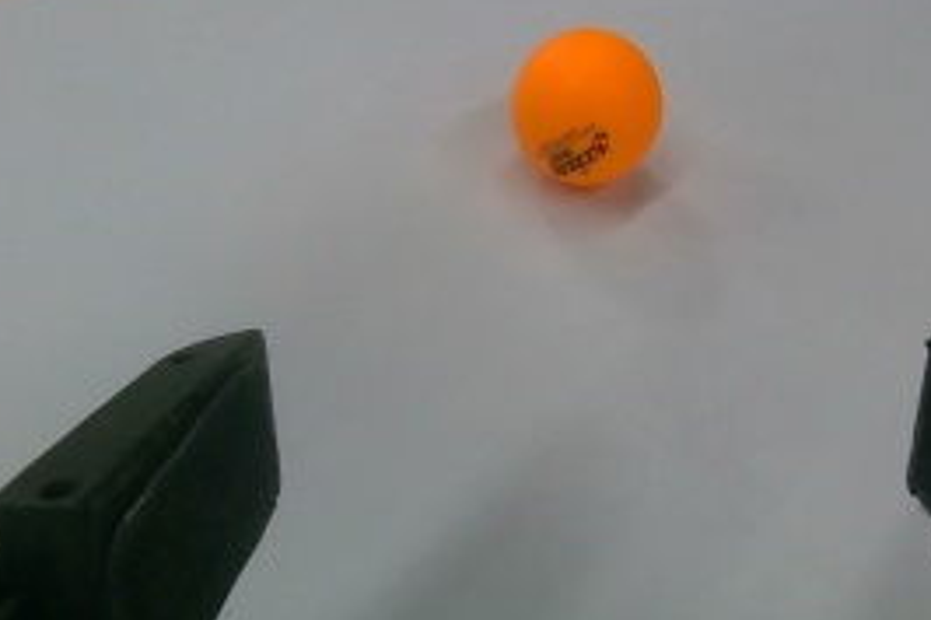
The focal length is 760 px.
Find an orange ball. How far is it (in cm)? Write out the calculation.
Position in the image: (586, 89)
Edge pixels: (532, 162), (641, 53)
Size in the image = √((641 − 532)² + (162 − 53)²) = 154 px
Physical size ≈ 3.8 cm
Depth = focal length × physical size ÷ size in the image = 760 × 3.8 ÷ 154 = 18.8 cm
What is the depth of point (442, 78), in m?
0.24
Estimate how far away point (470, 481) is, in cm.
15.8
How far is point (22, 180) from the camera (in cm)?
20.1
